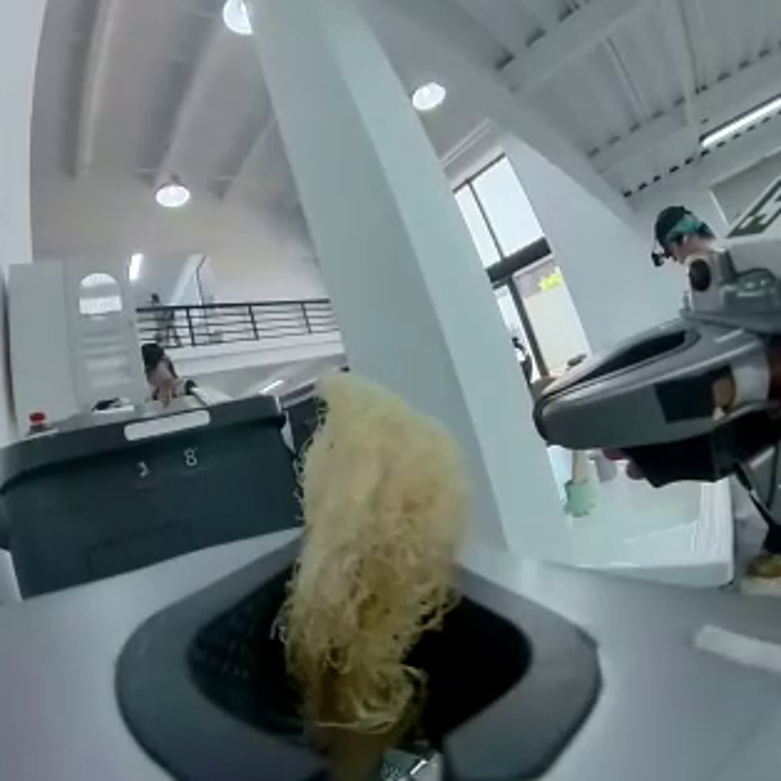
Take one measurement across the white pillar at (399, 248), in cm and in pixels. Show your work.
True span ≈ 28.9 cm
Edge pixels: (323, 276), (463, 225)
Span in pixels = √((463 - 323)² + (276 - 225)²) = 149 px
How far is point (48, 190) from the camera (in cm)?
391.1
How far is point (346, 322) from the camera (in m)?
0.72
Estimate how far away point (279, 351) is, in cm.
629.5
